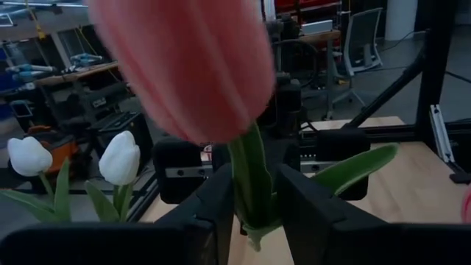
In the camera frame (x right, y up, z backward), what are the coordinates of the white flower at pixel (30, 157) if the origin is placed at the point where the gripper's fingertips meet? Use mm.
[-242, -6, -156]
